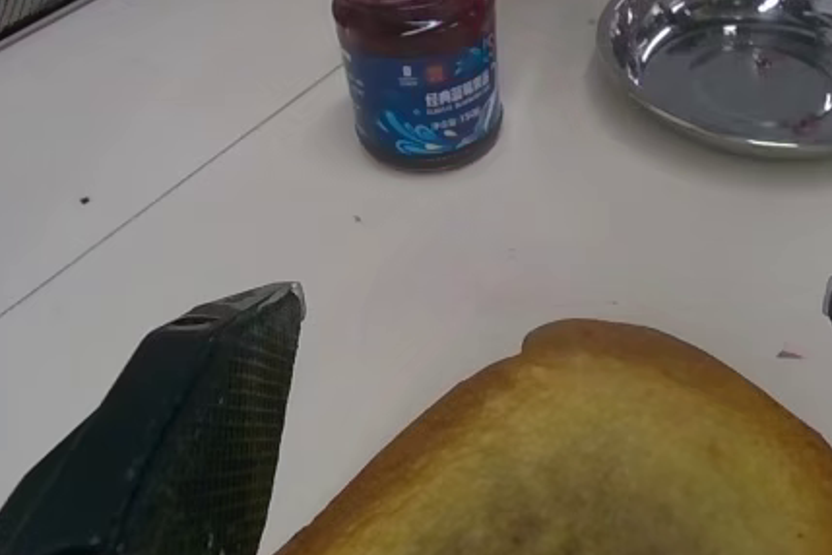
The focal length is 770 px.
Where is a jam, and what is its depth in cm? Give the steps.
Location: (416, 30)
Edge pixels: (342, 47), (493, 37)
Span in the image = sqrt((493 - 342)**2 + (47 - 37)**2) = 151 px
Physical span ~ 5.2 cm
Distance from the camera = focal length * physical span / span in the image = 770 * 5.2 / 151 = 26.5 cm
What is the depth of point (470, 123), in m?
0.28
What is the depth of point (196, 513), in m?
0.07
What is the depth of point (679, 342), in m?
0.21
